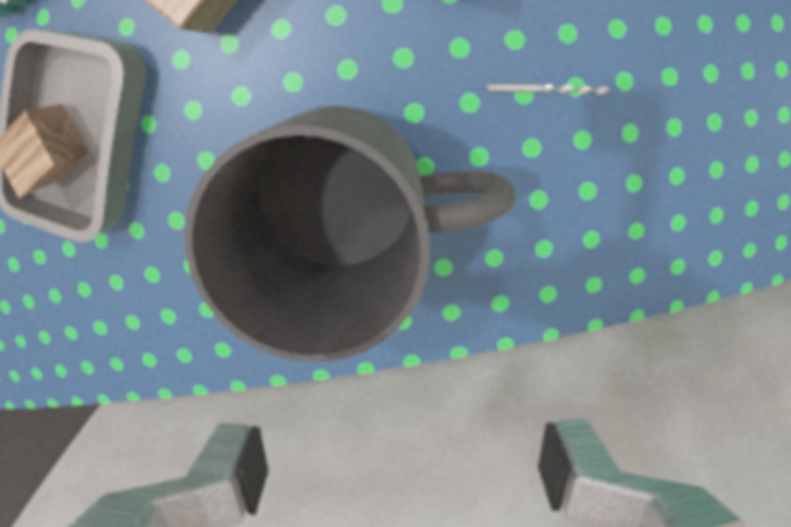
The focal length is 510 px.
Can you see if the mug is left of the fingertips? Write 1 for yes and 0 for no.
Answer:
1
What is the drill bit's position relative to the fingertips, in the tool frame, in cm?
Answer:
Right 6.8 cm, then up 8.4 cm, then forward 14.7 cm
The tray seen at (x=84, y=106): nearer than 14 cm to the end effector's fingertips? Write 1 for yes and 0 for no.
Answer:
0
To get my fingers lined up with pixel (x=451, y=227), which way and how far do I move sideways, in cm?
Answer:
Right 1.7 cm
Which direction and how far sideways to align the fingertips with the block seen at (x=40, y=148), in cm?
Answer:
Left 18.0 cm
